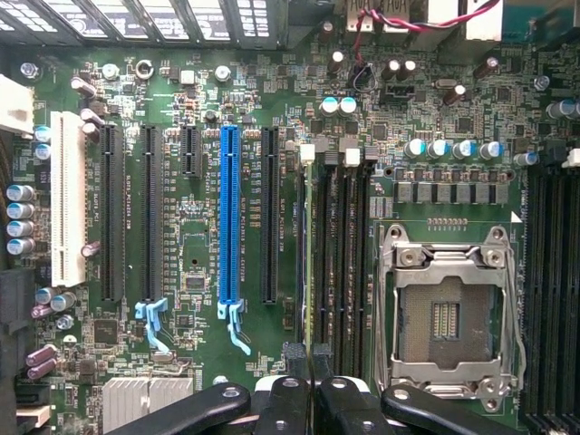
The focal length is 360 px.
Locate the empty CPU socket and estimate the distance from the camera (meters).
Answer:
(444, 317), 0.193 meters

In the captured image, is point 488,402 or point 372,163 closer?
point 372,163

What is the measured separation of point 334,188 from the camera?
0.189 meters

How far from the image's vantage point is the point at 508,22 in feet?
0.595

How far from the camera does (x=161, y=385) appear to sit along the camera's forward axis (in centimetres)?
18.6

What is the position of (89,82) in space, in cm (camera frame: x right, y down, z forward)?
(-10.5, -7.3, 18.6)

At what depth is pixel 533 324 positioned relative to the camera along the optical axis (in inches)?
7.64

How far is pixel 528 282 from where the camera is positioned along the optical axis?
194mm

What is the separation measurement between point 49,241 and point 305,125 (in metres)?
0.150

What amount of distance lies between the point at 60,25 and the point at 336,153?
0.476 ft

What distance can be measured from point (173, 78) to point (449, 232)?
170mm

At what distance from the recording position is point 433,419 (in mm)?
82

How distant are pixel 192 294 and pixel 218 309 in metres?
0.021

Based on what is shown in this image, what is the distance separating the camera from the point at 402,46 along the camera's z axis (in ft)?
0.616

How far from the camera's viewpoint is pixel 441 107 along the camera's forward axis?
0.629 feet

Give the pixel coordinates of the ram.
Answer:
(308, 254)

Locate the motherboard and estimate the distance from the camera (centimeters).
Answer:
(195, 245), 19.1 centimeters

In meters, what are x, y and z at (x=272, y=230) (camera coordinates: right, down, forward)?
(-0.009, 0.005, 0.187)
